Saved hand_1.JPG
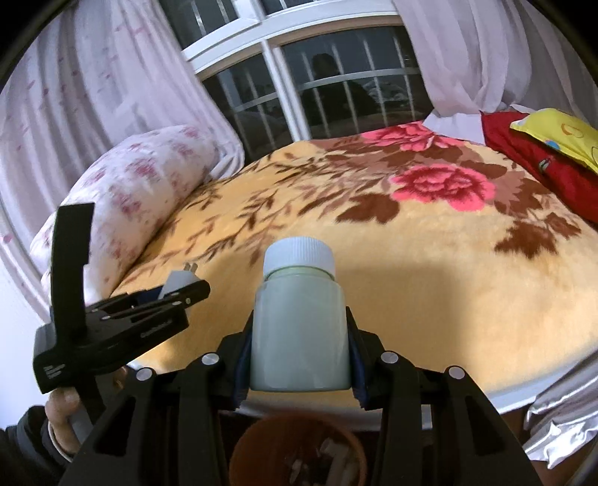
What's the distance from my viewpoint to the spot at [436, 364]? 5.1 inches
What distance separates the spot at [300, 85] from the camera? 25.3 inches
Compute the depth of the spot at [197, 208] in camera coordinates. 21.5 inches
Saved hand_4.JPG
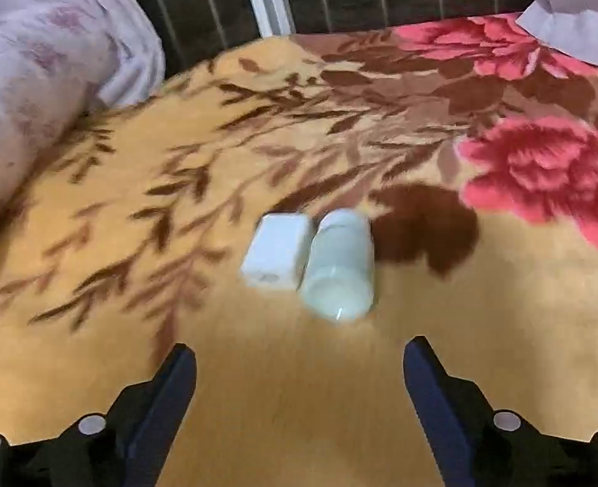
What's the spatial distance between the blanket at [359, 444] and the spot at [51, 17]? 29.1 inches
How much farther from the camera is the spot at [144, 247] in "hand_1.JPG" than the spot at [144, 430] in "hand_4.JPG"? 17.0 inches
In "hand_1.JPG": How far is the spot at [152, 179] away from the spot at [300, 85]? 22.9 inches
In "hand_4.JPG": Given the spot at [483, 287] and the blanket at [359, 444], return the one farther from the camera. The spot at [483, 287]
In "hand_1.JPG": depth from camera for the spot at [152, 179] 18.1 inches
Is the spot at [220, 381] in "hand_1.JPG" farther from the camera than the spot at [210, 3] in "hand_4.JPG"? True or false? False
